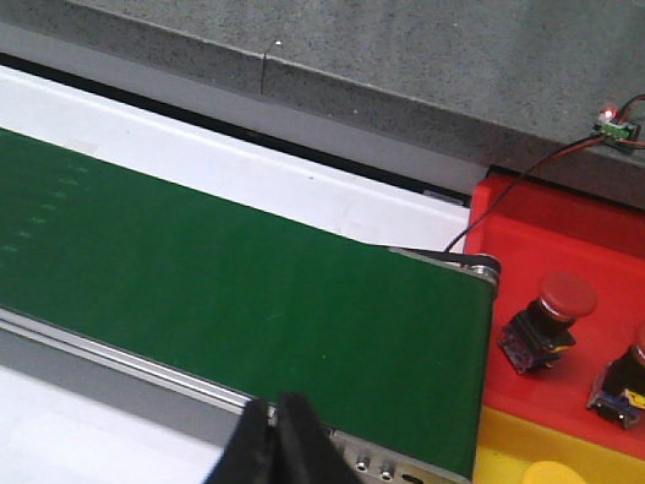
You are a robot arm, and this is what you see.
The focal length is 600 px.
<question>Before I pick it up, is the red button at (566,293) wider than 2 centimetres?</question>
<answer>yes</answer>
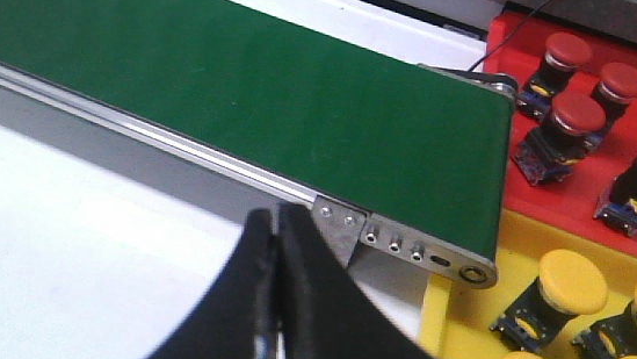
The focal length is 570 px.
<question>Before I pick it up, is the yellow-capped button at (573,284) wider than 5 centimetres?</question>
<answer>no</answer>
